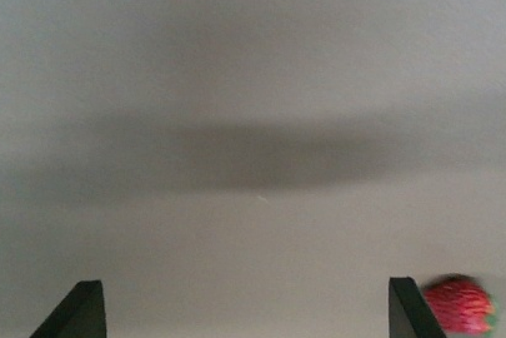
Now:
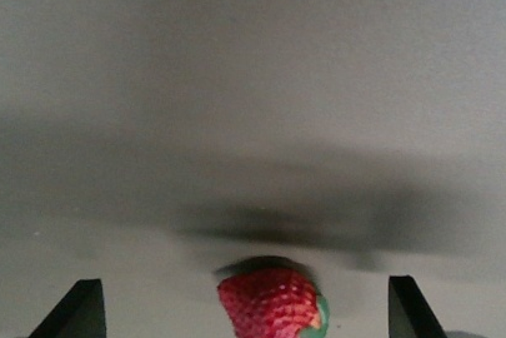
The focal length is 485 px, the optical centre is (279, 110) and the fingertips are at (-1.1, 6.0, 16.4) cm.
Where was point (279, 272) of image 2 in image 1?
[458, 282]
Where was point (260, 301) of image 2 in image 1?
[451, 300]
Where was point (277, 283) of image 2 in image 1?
[460, 289]
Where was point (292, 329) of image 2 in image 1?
[477, 316]
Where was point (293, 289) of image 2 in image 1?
[471, 291]
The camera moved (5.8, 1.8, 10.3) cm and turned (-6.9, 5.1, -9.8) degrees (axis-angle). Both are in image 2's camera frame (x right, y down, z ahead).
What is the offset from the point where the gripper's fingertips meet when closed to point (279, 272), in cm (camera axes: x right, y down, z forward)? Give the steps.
Match in image 1: (458, 282)
Lens distortion: small
Without the rotation = (458, 282) rotated by (6.9, -5.1, 9.8) degrees = (380, 238)
Shift in x = 380 − 279 = 101 px
Pixels from centre = 380 − 279 = 101 px
Depth = (focal length × move right − pixels from centre × move ahead) / shift = (485 × 5.8 − 101 × 10.3) / 101 = (2813 − 1040.3) / 101 = 1772.7 / 101 = 17.6 cm
Right of the camera = (x − centre x) × depth / focal length = (279 − 279) × 17.6 / 485 = 0.0 cm
Down from the camera = (y − centre y) × depth / focal length = (272 − 110) × 17.6 / 485 = 5.9 cm
Offset = (right, down, depth) − fingertips = (0.0, 5.9, 17.6) − (-1.1, 6.0, 16.4) = (1.1, -0.1, 1.2) cm
Would closing now pinch that exact spot? maybe
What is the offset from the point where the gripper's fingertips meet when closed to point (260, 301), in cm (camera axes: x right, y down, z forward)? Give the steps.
Match in image 1: (451, 300)
Lens distortion: small
Without the rotation = (451, 300) rotated by (6.9, -5.1, 9.8) degrees = (371, 253)
Shift in x = 371 − 260 = 111 px
Pixels from centre = 371 − 279 = 92 px
Depth = (focal length × move right − pixels from centre × move ahead) / shift = (485 × 5.8 − 92 × 10.3) / 111 = (2813 − 947.6) / 111 = 1865.4 / 111 = 16.8 cm
Right of the camera = (x − centre x) × depth / focal length = (260 − 279) × 16.8 / 485 = -0.7 cm
Down from the camera = (y − centre y) × depth / focal length = (301 − 110) × 16.8 / 485 = 6.6 cm
Offset = (right, down, depth) − fingertips = (-0.7, 6.6, 16.8) − (-1.1, 6.0, 16.4) = (0.4, 0.6, 0.4) cm
Would closing now pinch that exact spot? yes
